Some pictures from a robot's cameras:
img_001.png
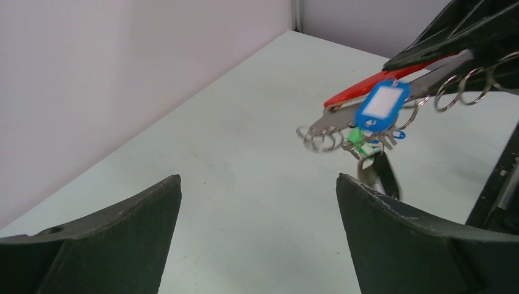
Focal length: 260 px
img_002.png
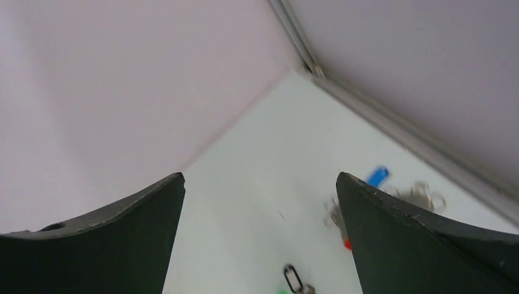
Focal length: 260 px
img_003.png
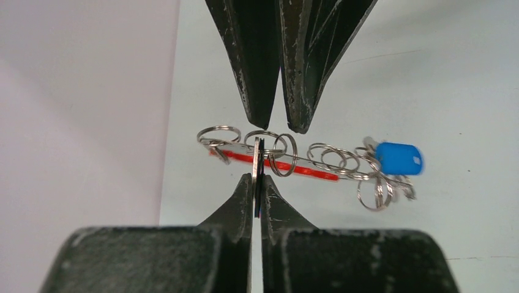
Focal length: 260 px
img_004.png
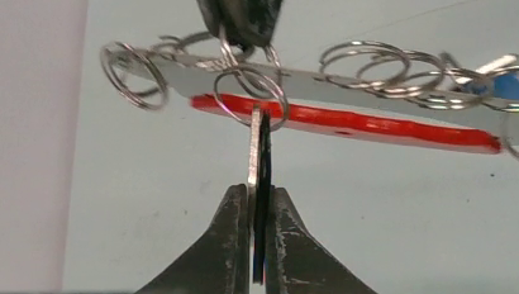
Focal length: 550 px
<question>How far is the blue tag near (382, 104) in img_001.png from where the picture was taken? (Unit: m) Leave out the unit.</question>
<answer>0.17</answer>
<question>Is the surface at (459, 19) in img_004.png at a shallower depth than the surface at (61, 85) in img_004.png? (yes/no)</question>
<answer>yes</answer>
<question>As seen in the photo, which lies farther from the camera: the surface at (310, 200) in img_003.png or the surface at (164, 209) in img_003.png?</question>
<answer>surface at (164, 209) in img_003.png</answer>
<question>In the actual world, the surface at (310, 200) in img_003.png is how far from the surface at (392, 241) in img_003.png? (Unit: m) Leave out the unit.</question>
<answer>0.39</answer>
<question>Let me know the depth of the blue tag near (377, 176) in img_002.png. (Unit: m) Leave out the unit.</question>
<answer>0.46</answer>
